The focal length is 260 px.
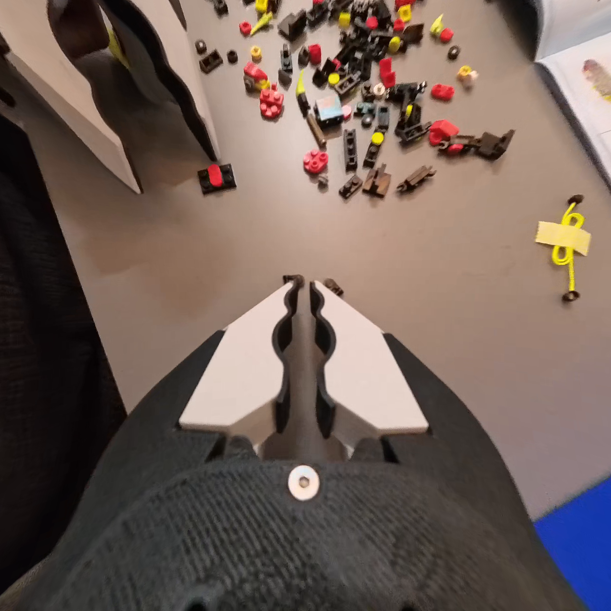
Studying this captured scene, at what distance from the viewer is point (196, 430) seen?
0.064 metres

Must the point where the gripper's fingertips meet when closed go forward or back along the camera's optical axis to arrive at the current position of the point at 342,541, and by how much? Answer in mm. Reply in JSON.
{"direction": "back", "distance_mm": 110}

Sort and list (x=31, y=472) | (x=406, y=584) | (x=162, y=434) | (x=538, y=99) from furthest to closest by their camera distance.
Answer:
(x=538, y=99) → (x=31, y=472) → (x=162, y=434) → (x=406, y=584)

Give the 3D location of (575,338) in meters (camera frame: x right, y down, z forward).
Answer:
(0.175, 0.022, 0.166)

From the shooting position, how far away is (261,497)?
48mm

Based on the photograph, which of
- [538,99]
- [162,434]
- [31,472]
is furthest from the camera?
[538,99]

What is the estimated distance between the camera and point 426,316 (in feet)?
0.556

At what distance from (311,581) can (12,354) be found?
0.184m

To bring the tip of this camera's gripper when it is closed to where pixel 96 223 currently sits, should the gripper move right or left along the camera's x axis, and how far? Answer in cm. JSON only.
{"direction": "left", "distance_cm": 14.6}

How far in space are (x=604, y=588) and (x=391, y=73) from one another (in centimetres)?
30.3

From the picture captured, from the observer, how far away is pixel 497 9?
197 mm

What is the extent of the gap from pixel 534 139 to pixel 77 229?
329 millimetres

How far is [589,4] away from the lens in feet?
0.584

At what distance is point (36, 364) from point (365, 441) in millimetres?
186

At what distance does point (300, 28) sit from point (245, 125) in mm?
86

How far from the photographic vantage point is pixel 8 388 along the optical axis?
0.437 ft

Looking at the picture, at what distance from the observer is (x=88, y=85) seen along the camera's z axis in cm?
12.4

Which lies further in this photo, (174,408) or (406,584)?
(174,408)

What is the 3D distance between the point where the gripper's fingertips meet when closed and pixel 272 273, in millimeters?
32

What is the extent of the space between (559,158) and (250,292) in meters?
0.237

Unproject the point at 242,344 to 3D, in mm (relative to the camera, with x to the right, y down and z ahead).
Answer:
(-22, 13, 89)

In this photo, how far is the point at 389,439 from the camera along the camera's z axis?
6.2 centimetres

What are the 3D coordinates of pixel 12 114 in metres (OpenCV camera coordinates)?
(-0.222, -0.145, 0.195)

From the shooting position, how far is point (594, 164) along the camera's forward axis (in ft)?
0.592

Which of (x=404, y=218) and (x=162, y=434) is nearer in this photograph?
(x=162, y=434)

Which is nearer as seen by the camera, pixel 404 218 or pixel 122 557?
pixel 122 557

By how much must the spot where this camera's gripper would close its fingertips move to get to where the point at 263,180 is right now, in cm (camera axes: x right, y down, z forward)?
(-3.0, -7.4, 3.0)
